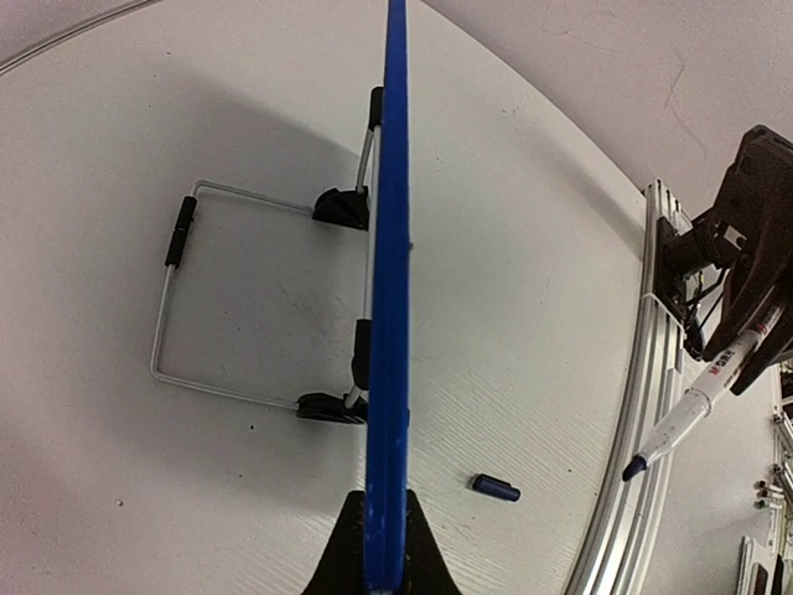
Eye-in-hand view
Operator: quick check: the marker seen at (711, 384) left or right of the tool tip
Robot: Right.
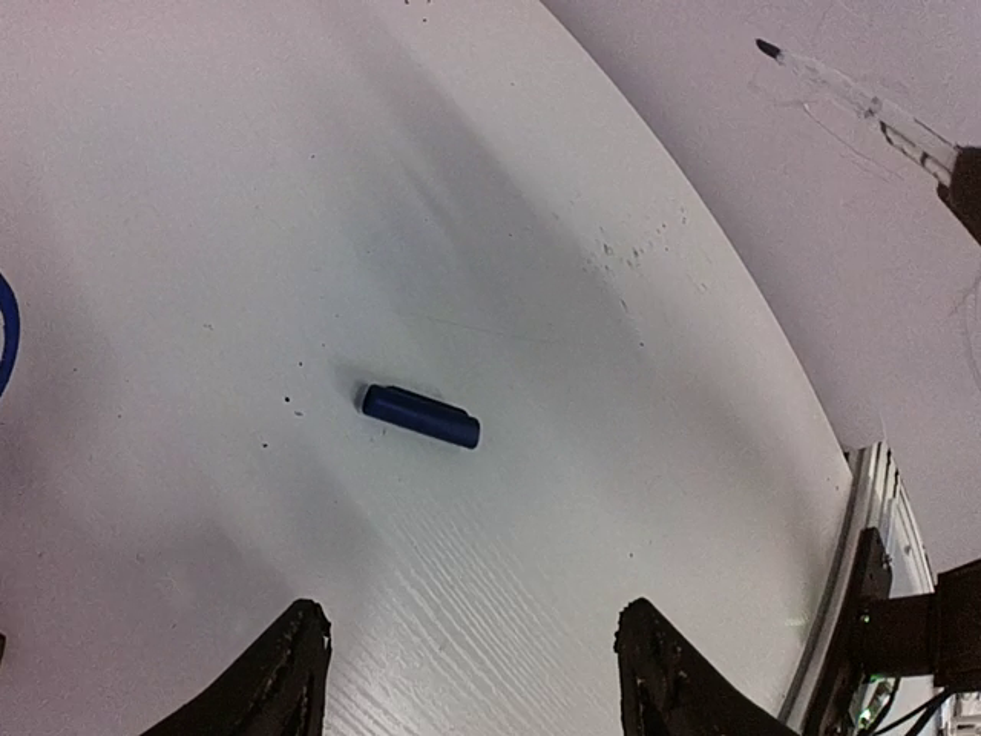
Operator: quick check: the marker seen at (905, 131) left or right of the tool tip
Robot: Right.
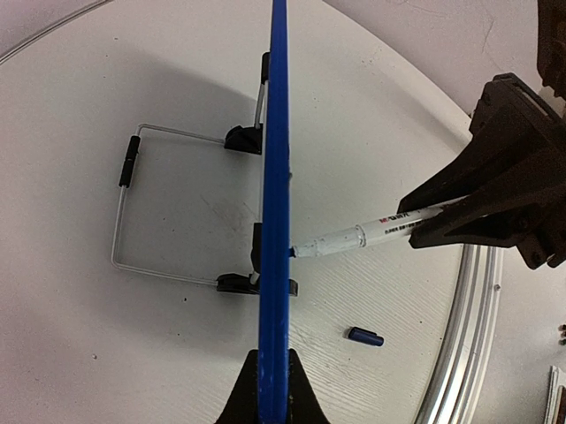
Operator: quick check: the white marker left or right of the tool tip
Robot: Right.
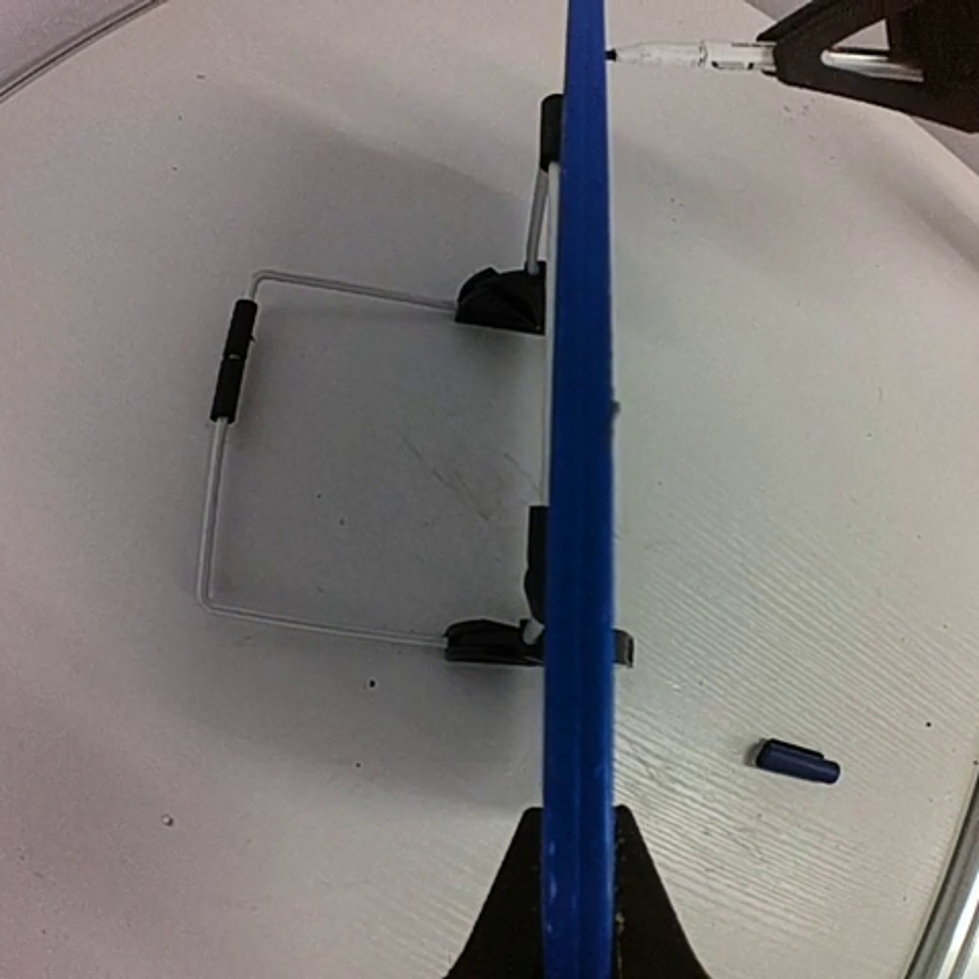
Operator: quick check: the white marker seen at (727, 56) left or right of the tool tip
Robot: Right.
